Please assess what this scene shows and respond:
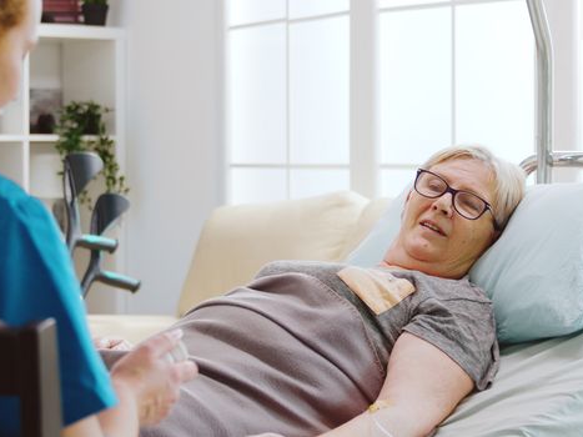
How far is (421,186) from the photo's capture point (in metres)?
2.23

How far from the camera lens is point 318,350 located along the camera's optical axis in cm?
190

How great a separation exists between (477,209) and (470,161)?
9cm

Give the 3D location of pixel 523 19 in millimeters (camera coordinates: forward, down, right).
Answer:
(3210, -550, 641)

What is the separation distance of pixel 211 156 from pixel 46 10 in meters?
0.94

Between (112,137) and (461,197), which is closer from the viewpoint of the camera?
(461,197)

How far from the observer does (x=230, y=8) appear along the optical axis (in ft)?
14.0

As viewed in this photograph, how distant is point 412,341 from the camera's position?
1.88 metres

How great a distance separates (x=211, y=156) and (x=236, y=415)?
2.66 m

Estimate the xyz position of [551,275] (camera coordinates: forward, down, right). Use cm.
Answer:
(200, 10, 45)

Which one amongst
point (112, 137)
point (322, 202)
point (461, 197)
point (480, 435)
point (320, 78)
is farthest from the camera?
point (112, 137)

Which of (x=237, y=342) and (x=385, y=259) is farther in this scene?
(x=385, y=259)

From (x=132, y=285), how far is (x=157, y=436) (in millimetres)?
1909

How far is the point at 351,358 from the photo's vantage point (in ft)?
6.27

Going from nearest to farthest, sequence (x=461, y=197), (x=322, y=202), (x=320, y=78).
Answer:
(x=461, y=197)
(x=322, y=202)
(x=320, y=78)

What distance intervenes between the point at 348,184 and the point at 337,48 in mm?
451

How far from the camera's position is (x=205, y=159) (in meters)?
4.36

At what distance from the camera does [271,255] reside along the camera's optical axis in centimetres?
337

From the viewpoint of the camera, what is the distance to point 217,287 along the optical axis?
3.51 metres

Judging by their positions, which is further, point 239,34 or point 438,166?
point 239,34

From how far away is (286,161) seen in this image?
13.5ft

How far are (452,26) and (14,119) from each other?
186cm

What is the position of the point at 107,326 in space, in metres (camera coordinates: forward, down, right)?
(3.37, 0.31, -0.52)
